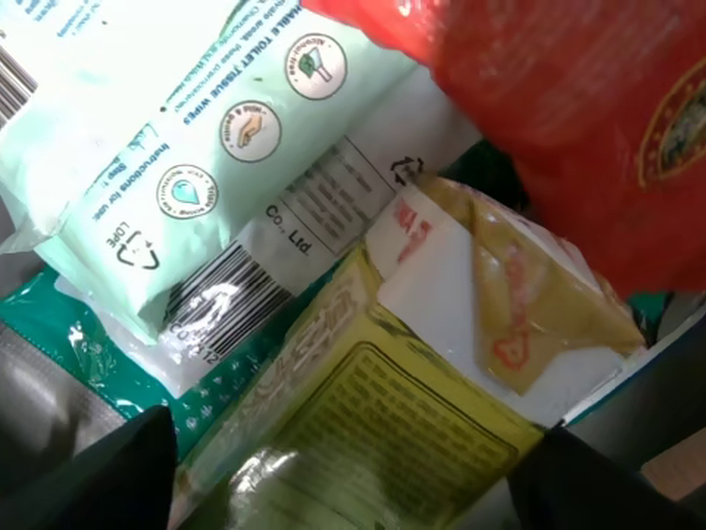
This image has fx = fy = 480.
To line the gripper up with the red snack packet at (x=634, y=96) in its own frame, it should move 50 mm to the right and 63 mm up.
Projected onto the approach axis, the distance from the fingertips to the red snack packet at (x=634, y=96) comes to 12 mm.
